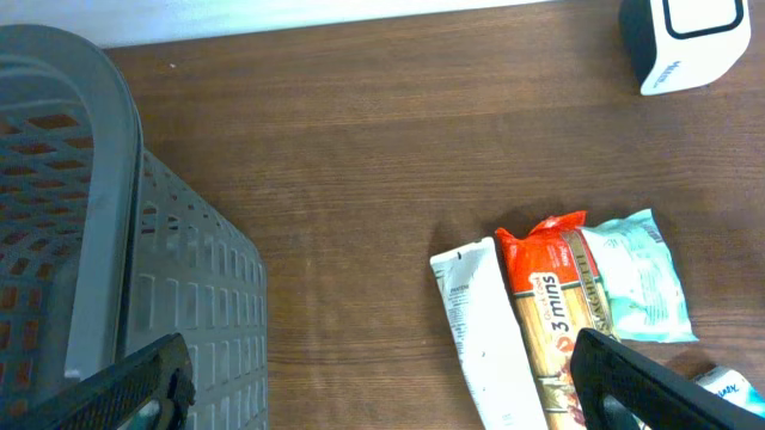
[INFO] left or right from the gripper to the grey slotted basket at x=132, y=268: Left
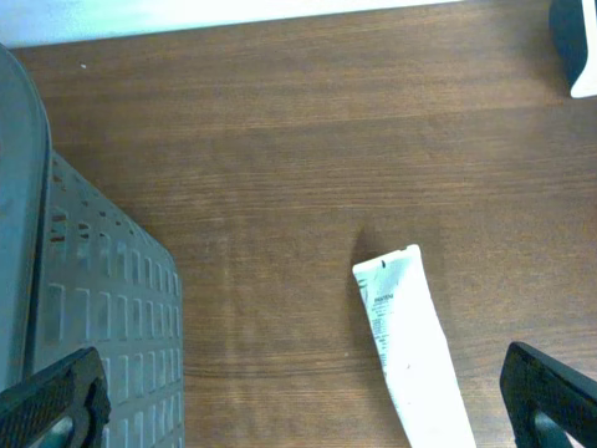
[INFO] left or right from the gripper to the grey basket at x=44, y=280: Left
